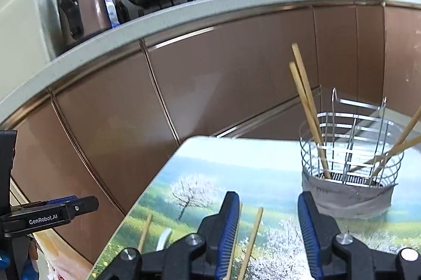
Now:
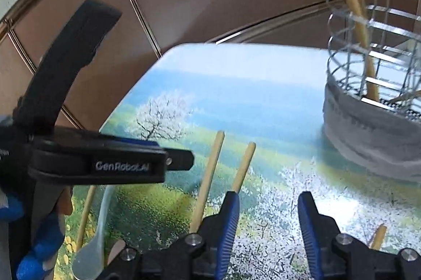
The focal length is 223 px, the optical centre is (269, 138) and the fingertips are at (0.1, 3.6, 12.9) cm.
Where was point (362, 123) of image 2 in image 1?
[321, 190]
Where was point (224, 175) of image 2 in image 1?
[245, 227]
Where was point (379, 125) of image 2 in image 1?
[330, 190]
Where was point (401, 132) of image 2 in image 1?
[342, 191]
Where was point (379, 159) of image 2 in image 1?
[333, 208]
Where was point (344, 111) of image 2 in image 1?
[312, 185]
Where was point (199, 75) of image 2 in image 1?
[215, 162]
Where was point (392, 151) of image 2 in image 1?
[339, 202]
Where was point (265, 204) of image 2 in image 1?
[273, 240]
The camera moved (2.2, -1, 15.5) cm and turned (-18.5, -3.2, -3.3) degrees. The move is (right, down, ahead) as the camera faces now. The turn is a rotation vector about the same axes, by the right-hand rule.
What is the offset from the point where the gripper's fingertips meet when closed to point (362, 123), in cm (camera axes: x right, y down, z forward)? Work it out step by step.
Same point in image 1: (321, 190)
Lens distortion: too large to triangulate
Depth: about 15.6 cm
Right of the camera: about 7.0 cm
Down from the camera: about -1.1 cm
Offset = (right, down, depth) - fingertips = (7.0, -1.1, 15.6) - (0.1, 3.6, 12.9) = (6.9, -4.7, 2.7) cm
Between the fingers? no
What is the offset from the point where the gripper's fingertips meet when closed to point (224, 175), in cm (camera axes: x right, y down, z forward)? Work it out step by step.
Same point in image 1: (245, 227)
Lens distortion: small
Corrected for the turn = (245, 227) rotated by (18.5, 3.2, 3.3) degrees = (256, 149)
Shift in x = 256 - 224 = 32 px
Pixels from centre = 256 - 269 = -13 px
Depth = (focal length * move right - pixels from centre * move ahead) / shift = (223 * 2.2 - (-13) * 15.5) / 32 = (490.6 - (-201.5)) / 32 = 692.1 / 32 = 21.6 cm
Right of the camera = (x - centre x) * depth / focal length = (224 - 269) * 21.6 / 223 = -4.4 cm
Down from the camera = (y - centre y) * depth / focal length = (175 - 138) * 21.6 / 223 = 3.6 cm
Offset = (right, down, depth) - fingertips = (-4.4, 3.6, 21.6) - (0.1, 3.6, 12.9) = (-4.5, 0.0, 8.7) cm
Between the fingers? no
